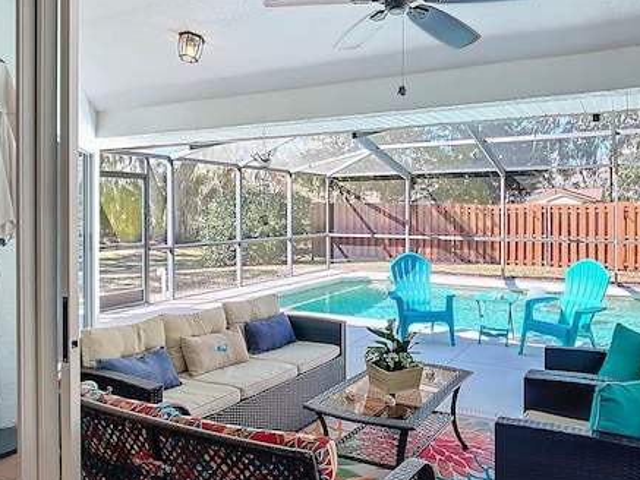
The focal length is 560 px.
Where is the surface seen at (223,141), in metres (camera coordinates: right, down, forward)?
(-1.21, -1.26, 7.09)

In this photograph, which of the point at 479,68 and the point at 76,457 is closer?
the point at 76,457

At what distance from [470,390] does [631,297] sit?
520 cm

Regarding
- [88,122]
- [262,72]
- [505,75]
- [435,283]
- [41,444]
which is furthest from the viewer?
[435,283]

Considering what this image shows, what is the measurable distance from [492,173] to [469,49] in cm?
619

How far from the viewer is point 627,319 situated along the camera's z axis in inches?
300

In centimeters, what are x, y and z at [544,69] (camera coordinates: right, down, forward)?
(171, -130, 406)

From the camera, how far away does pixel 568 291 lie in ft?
19.4

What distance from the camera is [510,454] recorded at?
2.25m

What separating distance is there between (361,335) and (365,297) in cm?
341

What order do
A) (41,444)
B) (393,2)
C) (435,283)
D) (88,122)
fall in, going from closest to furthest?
(41,444), (393,2), (88,122), (435,283)

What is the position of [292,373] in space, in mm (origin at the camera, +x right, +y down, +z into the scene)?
(-173, 875, 3745)

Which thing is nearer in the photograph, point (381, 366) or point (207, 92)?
point (381, 366)

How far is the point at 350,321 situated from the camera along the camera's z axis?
24.7 ft

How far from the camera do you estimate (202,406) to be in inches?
123

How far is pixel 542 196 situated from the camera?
32.0 ft

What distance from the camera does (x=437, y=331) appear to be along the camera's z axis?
6870 millimetres

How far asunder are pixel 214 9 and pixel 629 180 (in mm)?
7844

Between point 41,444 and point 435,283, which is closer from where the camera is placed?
point 41,444

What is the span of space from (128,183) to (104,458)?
6496 millimetres

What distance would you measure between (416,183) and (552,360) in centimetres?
797

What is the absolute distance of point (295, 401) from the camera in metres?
3.72

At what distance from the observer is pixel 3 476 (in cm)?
148
